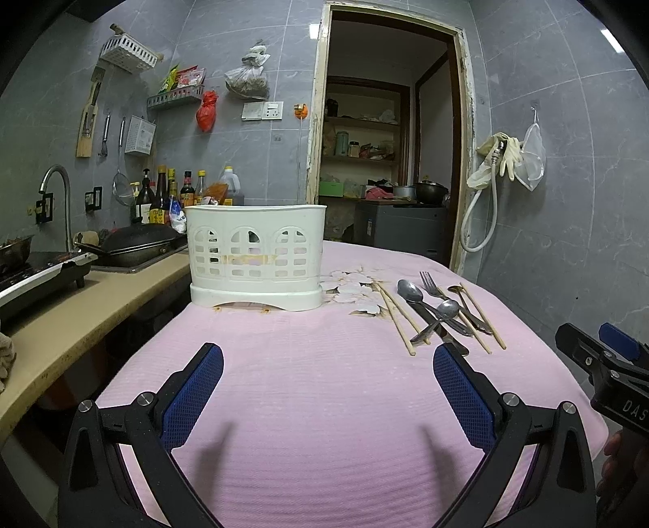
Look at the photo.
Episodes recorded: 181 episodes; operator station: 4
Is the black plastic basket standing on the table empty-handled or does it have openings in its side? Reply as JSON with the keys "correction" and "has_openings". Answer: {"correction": "The plastic basket on the table is white, not black.", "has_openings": true}
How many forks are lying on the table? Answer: One fork
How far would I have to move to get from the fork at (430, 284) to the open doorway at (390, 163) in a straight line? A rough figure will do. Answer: 208 cm.
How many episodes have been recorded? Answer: 181 episodes
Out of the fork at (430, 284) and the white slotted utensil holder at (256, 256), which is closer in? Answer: The white slotted utensil holder.
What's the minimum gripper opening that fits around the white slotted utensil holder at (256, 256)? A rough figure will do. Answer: 12 cm.
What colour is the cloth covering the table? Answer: Light pink
